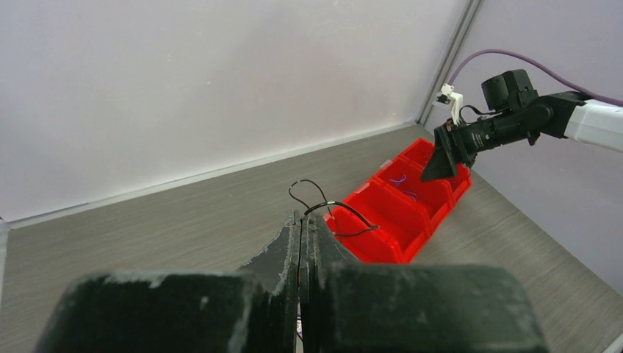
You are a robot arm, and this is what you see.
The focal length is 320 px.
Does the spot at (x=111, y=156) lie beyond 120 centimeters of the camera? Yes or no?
No.
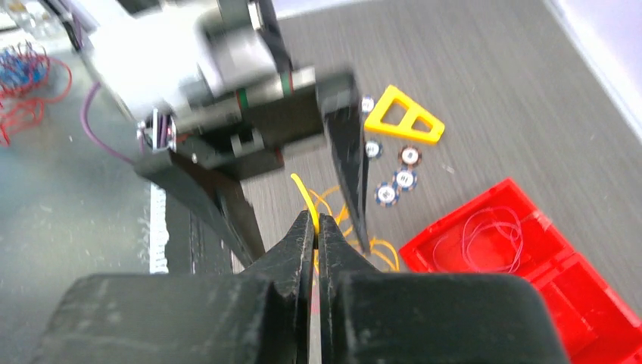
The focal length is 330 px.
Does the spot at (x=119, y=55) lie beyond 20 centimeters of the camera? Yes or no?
No.
